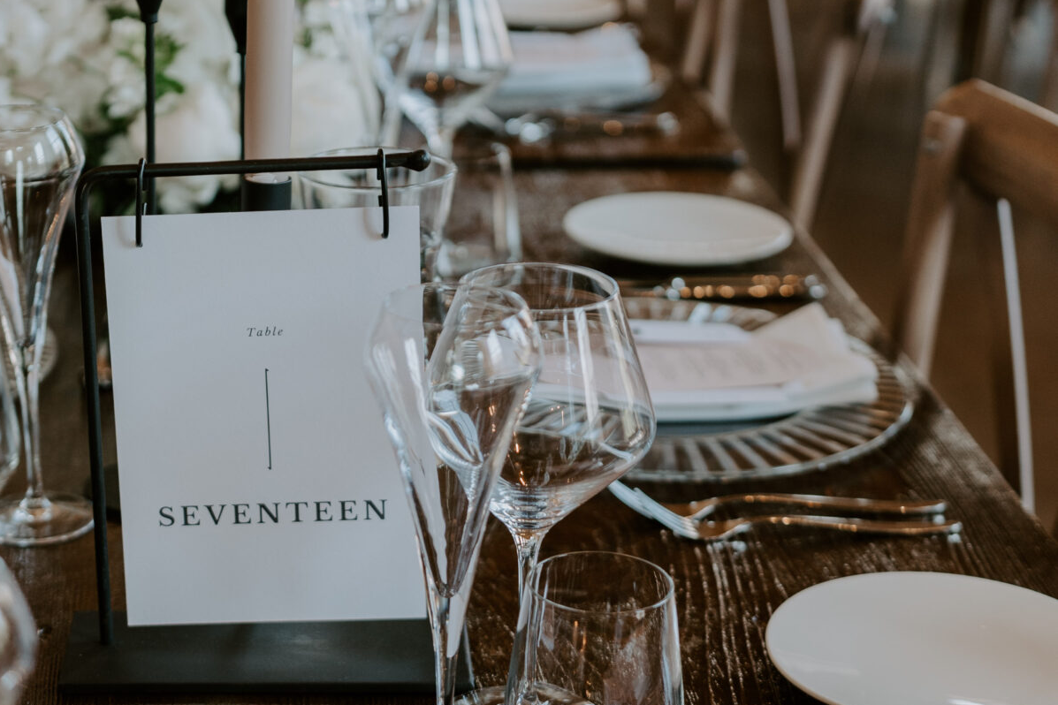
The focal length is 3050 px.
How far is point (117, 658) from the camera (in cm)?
132.3
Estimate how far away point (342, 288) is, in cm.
128.1
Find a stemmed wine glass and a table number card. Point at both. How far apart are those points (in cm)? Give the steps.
Stemmed wine glass: pixel (448, 488), depth: about 122.0 cm
Table number card: pixel (255, 418), depth: about 130.1 cm
Offset in the image plane: about 8.4 cm
Depth offset = 130.1 - 122.0 = 8.1 cm
Distance = sqrt(offset in the image plane^2 + depth offset^2) = sqrt(8.4^2 + 8.1^2) = 11.7 cm
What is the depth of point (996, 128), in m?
1.87
